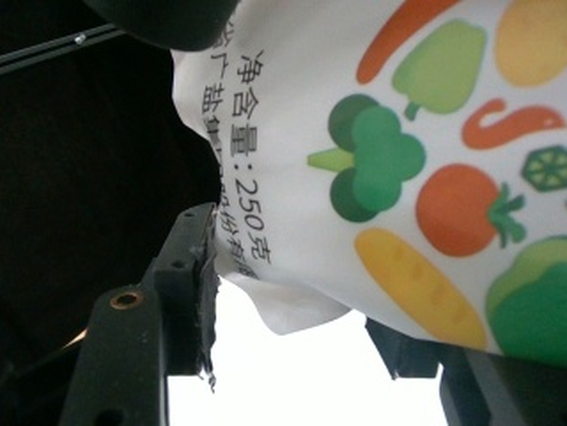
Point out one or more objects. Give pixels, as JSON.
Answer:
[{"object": "white bag", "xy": [427, 134]}]

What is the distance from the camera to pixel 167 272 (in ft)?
0.259

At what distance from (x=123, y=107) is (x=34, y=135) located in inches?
10.34

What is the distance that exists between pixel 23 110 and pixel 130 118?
0.289 metres

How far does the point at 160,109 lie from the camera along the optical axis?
1.204 metres

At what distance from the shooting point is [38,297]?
0.961 m

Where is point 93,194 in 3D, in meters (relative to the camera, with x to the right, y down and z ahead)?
(-0.542, -0.053, 1.055)

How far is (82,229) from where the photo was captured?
103.9 cm

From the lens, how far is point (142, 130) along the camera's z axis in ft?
3.810

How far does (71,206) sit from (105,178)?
0.406 ft

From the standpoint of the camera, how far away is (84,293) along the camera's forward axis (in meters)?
1.043

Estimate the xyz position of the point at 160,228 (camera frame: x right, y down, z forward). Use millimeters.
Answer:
(-398, 48, 1217)

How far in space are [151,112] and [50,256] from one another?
518 mm

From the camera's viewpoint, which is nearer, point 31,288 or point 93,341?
point 93,341

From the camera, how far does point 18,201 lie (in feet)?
3.012

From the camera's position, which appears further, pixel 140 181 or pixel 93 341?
pixel 140 181

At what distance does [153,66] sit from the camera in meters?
1.177

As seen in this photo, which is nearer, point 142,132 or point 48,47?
point 48,47
